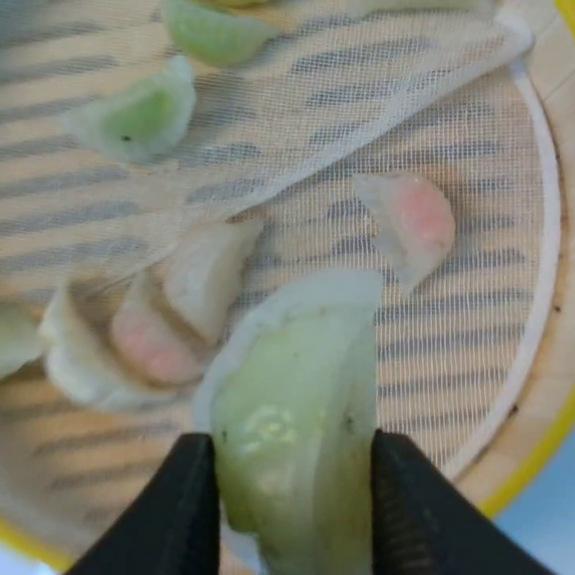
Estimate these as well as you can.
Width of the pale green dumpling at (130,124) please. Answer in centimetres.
I'd say 2.4 centimetres.
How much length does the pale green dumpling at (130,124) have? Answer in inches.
It comes to about 1.7 inches.
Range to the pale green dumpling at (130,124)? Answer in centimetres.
24.9 centimetres, roughly.
